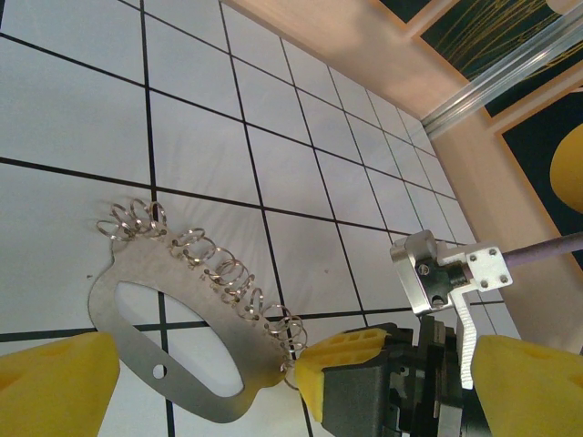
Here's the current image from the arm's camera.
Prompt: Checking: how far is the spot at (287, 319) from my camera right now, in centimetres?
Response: 28.4

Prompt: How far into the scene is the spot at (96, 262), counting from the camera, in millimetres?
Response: 211

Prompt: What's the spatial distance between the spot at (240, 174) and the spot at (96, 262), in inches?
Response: 6.0

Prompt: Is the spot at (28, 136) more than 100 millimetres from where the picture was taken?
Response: yep

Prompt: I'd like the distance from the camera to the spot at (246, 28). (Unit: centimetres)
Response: 46.0

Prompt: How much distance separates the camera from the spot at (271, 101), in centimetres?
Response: 41.9

